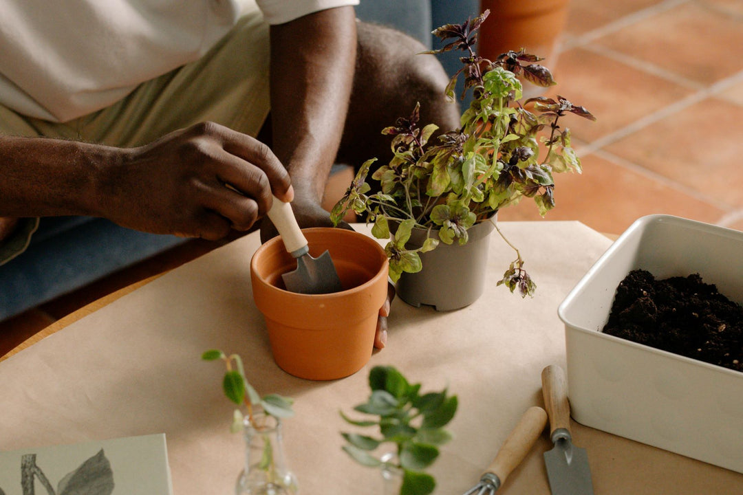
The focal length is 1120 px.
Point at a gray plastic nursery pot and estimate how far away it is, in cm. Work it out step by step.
Location: (448, 271)
Endpoints: (406, 302), (494, 227)
Size in the image = sqrt((494 - 406)^2 + (302 - 227)^2) = 116 px
Real size ≈ 11.7 cm
Depth = focal length * real size / size in the image = 1120 * 11.7 / 116 = 113.0 cm
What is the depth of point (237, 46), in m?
1.59
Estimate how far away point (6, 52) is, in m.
1.35
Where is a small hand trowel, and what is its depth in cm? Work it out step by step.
Location: (300, 250)
Endpoints: (273, 196), (324, 293)
Size in the image = sqrt((324 - 273)^2 + (293 - 196)^2) = 110 px
Real size ≈ 10.3 cm
Depth = focal length * real size / size in the image = 1120 * 10.3 / 110 = 104.9 cm
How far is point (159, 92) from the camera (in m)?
1.57
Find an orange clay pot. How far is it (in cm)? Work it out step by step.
Location: (322, 315)
Endpoints: (308, 377), (336, 229)
Size in the image = sqrt((336 - 308)^2 + (377 - 229)^2) = 151 px
Real size ≈ 14.1 cm
Depth = focal length * real size / size in the image = 1120 * 14.1 / 151 = 104.6 cm
